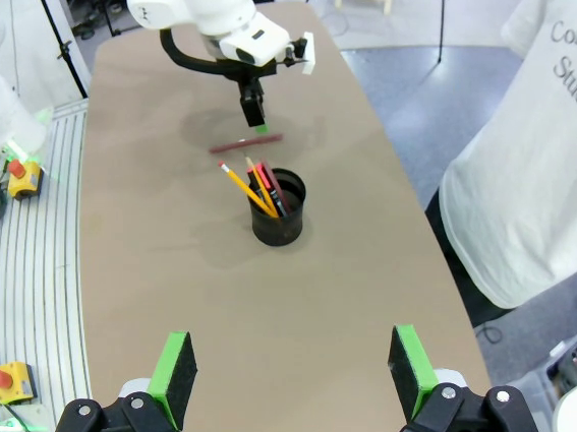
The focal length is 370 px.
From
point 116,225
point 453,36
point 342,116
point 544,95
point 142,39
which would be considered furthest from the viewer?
point 453,36

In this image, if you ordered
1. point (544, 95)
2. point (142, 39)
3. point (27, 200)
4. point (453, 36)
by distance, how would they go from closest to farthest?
point (544, 95), point (27, 200), point (142, 39), point (453, 36)

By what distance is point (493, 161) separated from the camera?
0.563 meters

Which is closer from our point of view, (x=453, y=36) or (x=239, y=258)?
(x=239, y=258)

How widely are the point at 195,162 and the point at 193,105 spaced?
0.153 m

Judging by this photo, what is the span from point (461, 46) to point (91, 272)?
2.850m

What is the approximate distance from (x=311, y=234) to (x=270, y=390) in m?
0.254

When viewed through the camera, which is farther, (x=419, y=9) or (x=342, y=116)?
(x=419, y=9)

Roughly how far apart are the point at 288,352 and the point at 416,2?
319.7 centimetres

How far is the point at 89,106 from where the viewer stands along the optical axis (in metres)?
0.742

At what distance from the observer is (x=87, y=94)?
1.218m

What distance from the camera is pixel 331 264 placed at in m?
0.571

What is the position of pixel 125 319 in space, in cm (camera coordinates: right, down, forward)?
(-25.4, 16.0, 52.2)

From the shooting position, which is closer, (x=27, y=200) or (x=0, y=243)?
(x=0, y=243)

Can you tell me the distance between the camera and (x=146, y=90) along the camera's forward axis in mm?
758

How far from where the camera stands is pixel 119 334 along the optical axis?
511 millimetres

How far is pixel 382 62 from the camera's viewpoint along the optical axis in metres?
2.255

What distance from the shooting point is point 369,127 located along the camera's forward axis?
0.707m

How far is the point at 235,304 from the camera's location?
53.9 cm

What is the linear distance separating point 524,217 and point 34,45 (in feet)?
4.848

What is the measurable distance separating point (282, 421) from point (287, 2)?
101.9cm

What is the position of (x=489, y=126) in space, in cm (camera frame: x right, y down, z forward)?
(35.5, -16.1, 57.5)

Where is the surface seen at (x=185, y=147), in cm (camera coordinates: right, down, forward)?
(-19.5, -13.1, 68.0)
